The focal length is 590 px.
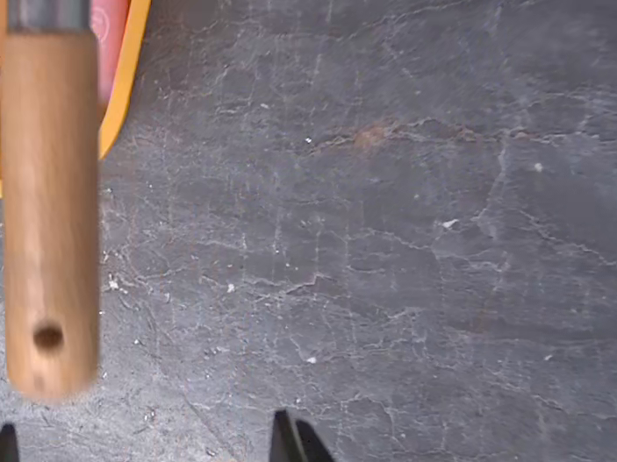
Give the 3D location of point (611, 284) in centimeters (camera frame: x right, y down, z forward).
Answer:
(13.5, 2.0, 34.0)

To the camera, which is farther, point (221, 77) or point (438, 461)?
point (438, 461)

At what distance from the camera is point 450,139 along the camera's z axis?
0.327 m

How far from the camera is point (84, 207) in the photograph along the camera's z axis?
11.8 cm

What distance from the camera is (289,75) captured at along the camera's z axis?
1.039 ft

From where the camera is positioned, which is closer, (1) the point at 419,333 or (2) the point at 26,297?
(2) the point at 26,297

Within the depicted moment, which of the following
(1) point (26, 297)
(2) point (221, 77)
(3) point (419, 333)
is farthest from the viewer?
(3) point (419, 333)

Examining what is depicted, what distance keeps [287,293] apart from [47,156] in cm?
22.5

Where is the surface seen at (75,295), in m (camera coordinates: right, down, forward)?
(-0.049, 0.013, 0.120)

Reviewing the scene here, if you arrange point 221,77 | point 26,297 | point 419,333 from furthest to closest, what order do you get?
1. point 419,333
2. point 221,77
3. point 26,297

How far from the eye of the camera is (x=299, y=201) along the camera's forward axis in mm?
323

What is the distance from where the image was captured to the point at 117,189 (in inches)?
12.36

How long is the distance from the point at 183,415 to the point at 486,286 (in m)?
0.166

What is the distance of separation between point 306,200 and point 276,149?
29 mm

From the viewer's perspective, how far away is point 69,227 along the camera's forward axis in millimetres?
116

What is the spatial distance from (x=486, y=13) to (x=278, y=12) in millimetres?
101

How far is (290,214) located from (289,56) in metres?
0.078

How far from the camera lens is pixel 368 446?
33.8cm

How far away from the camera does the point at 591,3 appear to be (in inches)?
12.85

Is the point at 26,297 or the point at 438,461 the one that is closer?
the point at 26,297

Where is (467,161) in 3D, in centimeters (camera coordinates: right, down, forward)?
(7.4, -3.5, 32.9)

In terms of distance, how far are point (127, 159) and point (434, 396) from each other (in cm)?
19.2

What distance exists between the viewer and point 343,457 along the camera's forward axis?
0.338 metres
